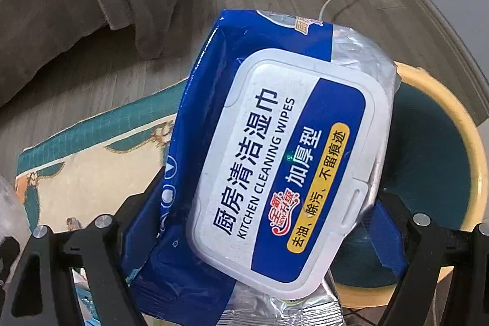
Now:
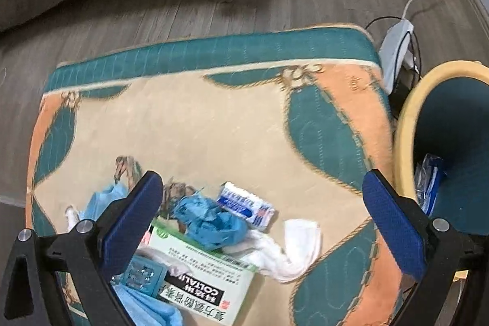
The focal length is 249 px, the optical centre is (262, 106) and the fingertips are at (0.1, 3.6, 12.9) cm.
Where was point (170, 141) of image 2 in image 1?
[94, 202]
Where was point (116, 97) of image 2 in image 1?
[58, 173]
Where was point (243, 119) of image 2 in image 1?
[136, 176]
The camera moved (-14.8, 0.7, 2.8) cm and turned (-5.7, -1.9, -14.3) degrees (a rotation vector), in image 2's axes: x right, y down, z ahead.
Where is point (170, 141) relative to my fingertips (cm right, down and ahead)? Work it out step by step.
Same point in image 1: (94, 202)
Lens distortion: too large to triangulate
Estimated depth ~ 26.2 cm
Right of the camera ~ -10.3 cm
Down from the camera ~ 4.0 cm
Offset = (right, down, depth) - fingertips = (-10.3, 4.0, 26.2) - (0.1, 3.6, 12.9) = (-10.4, 0.4, 13.3) cm
Between the fingers? no
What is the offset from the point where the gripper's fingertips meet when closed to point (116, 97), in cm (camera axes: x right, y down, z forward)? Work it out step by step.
Same point in image 1: (58, 173)
Lens distortion: too large to triangulate
Estimated depth ~ 28.7 cm
Right of the camera ~ -19.3 cm
Down from the camera ~ -1.1 cm
Offset = (right, down, depth) - fingertips = (-19.3, -1.1, 28.7) - (0.1, 3.6, 12.9) = (-19.4, -4.7, 15.8) cm
Between the fingers? no
